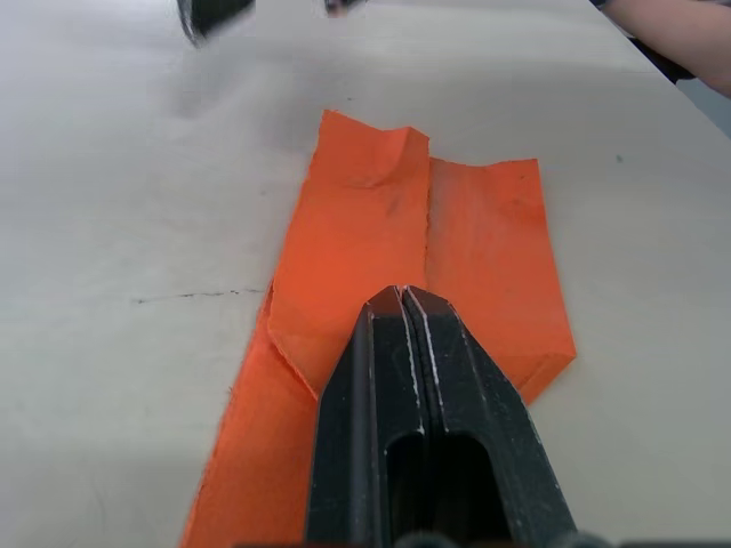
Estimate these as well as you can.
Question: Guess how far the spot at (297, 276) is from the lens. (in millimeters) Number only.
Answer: 106

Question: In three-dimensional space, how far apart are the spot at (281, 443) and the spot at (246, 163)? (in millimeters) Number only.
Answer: 95

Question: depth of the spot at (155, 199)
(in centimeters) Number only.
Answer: 13.5

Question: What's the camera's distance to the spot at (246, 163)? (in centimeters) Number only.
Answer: 14.6

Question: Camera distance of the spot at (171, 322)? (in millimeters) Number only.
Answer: 105

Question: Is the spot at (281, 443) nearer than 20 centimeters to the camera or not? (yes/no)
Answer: Yes.

